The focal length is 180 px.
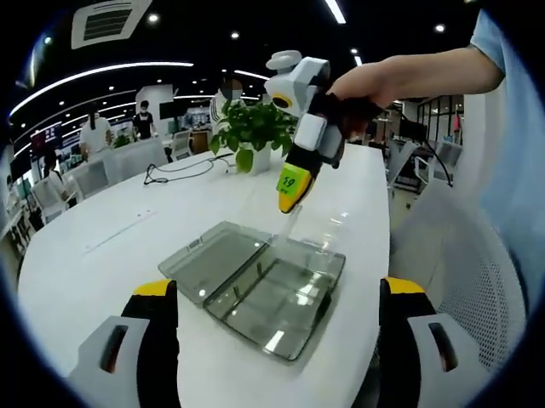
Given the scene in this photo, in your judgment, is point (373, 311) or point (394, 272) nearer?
point (373, 311)

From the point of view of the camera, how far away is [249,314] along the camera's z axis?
0.195m

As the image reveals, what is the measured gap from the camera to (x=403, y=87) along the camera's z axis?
0.137m

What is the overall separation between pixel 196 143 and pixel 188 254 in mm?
4268

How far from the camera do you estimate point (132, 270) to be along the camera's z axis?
23.3cm

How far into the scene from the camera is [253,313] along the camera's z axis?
7.74 inches

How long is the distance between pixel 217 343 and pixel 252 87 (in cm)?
583.2

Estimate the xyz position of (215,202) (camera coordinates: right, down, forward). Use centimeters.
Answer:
(-17.3, 0.0, 48.0)

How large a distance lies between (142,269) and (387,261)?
445mm

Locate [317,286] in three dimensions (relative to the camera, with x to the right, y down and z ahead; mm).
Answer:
(58, 121, 233)

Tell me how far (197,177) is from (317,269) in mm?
621

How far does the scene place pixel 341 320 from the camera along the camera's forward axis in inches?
7.09

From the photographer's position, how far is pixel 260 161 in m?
0.686

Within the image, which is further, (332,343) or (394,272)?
(394,272)

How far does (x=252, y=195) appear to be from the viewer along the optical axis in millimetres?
522

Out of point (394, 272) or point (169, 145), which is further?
point (169, 145)

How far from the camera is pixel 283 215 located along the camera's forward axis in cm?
42.1

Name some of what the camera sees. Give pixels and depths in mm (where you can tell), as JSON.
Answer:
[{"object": "white chair", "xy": [477, 281]}, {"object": "box", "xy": [256, 293], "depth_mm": 226}]
